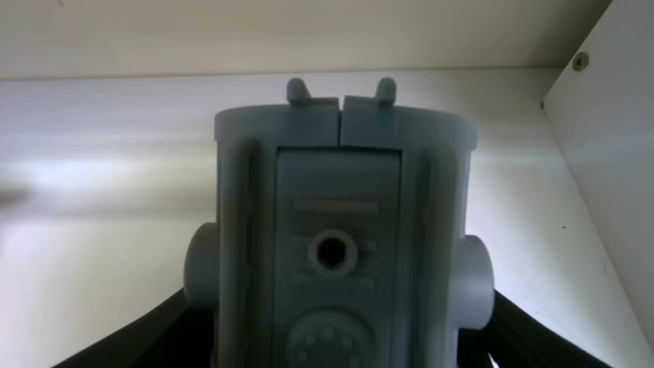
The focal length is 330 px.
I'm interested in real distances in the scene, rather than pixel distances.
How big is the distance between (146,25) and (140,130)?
0.053 metres

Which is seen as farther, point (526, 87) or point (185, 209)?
point (526, 87)

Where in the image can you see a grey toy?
[344,235]

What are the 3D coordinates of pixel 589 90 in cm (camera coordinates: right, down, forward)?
(11.2, -3.9, 13.7)

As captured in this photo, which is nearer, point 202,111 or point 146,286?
point 146,286

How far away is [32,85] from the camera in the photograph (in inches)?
7.69

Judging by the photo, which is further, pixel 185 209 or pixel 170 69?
pixel 170 69

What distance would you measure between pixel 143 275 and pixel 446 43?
6.95 inches

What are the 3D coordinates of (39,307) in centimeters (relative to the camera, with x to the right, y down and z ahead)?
(-10.9, 4.8, 12.8)

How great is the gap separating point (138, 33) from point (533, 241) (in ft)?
0.681

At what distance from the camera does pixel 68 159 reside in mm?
165

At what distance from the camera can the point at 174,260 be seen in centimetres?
13.4

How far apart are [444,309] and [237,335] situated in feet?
0.128

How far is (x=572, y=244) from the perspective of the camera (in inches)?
5.02

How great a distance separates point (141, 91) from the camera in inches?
7.34

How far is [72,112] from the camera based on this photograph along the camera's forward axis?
18.1 centimetres

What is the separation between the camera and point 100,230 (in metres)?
0.143

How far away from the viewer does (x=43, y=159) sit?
0.544 feet
